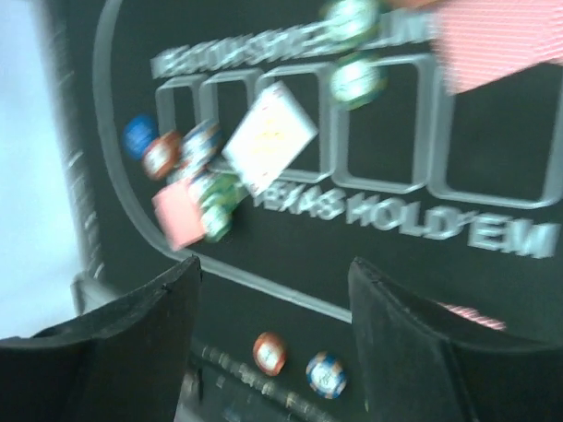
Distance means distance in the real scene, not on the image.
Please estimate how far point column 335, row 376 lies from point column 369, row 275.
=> 263 millimeters
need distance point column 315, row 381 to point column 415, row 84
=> 288 millimeters
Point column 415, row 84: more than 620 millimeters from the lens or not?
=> No
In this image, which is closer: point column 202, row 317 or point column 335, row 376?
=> Point column 335, row 376
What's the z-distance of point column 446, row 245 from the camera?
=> 262 millimeters
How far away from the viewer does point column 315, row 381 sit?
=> 360 millimeters
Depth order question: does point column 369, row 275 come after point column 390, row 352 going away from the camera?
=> Yes
